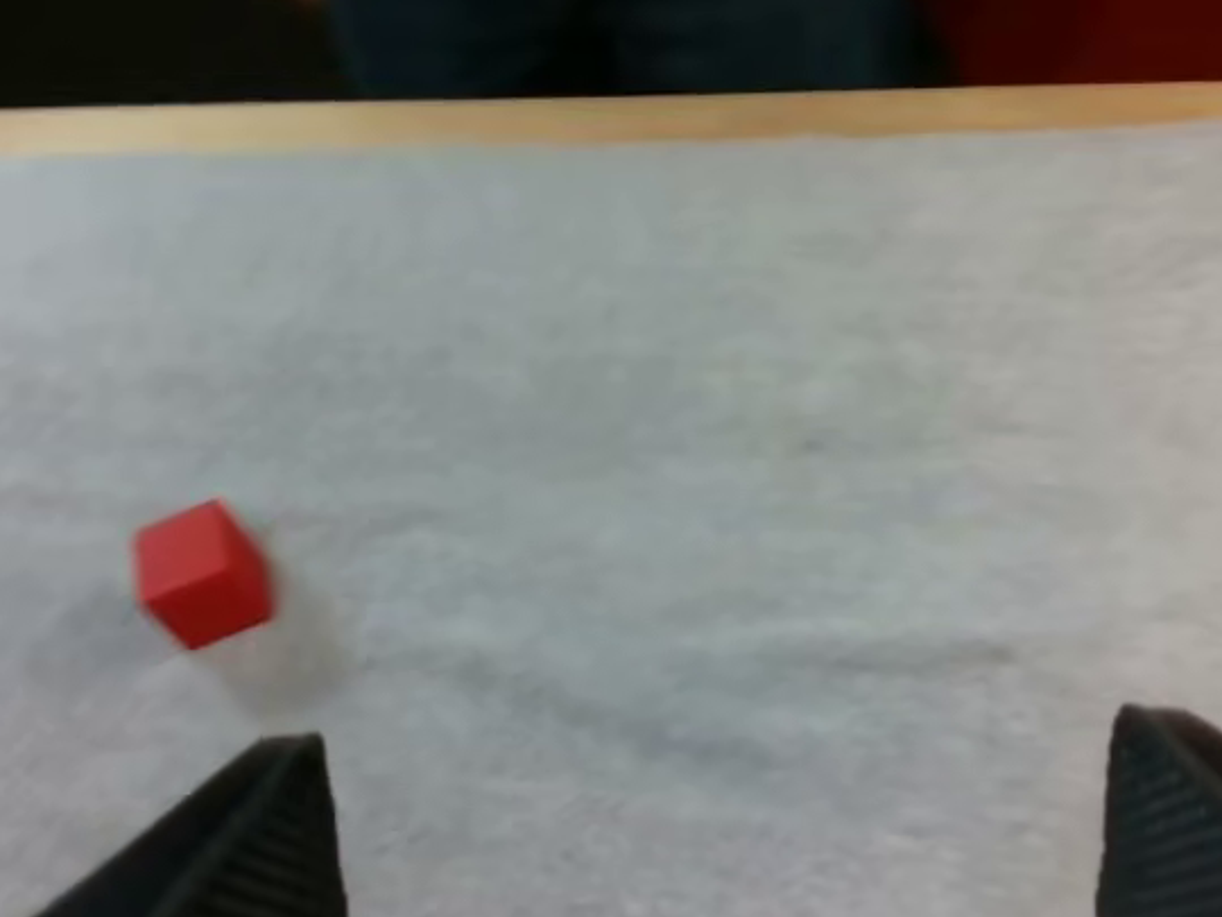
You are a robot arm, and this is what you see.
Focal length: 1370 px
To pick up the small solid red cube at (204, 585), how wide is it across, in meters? Somewhere near 0.052 meters.
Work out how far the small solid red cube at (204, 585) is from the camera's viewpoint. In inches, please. Roughly 21.7 inches.
